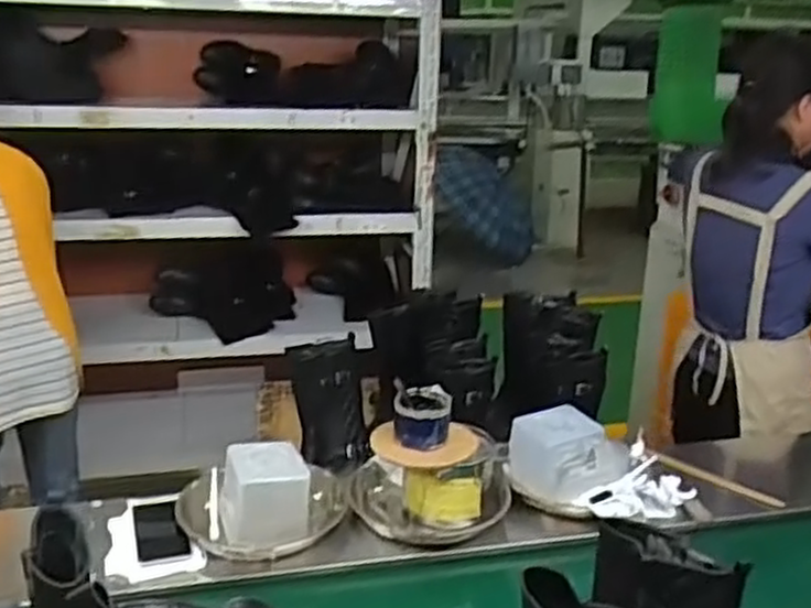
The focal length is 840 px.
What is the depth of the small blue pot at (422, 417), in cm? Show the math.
Opposite edges: (423, 386), (423, 450)
Actual size ≈ 9.9 cm
Apparent size = 450 - 386 = 64 px
Distance from the camera = focal length · actual size / apparent size = 840 · 9.9 / 64 = 129.9 cm
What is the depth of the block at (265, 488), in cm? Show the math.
Opposite edges: (263, 442), (263, 548)
Actual size ≈ 15.6 cm
Apparent size = 548 - 442 = 106 px
Distance from the camera = focal length · actual size / apparent size = 840 · 15.6 / 106 = 123.6 cm
